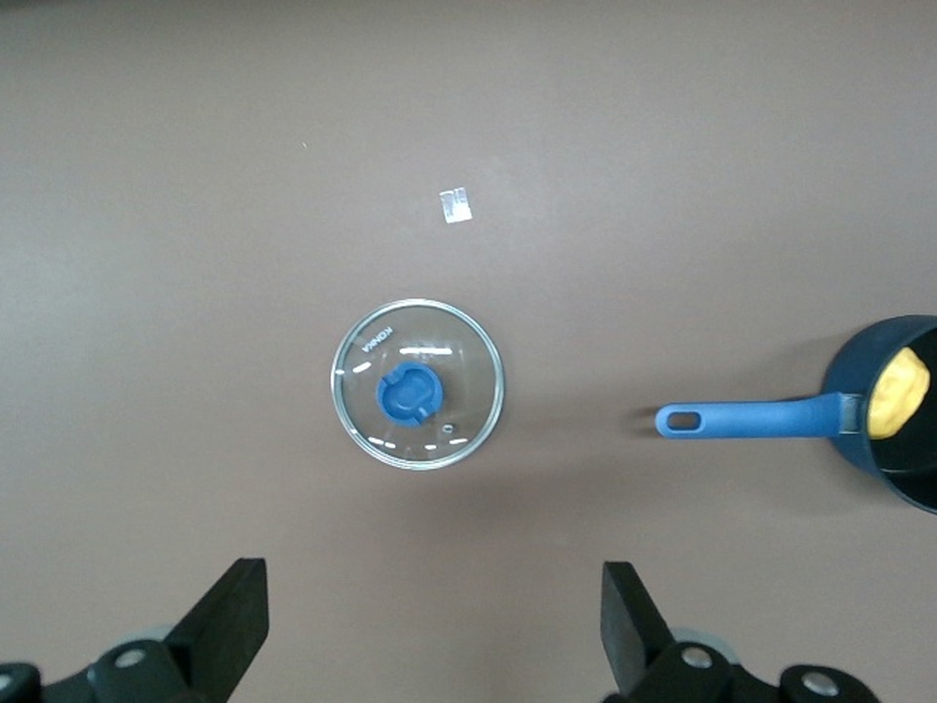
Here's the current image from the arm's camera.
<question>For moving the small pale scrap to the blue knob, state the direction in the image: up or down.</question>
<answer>down</answer>
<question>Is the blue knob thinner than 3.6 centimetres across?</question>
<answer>no</answer>
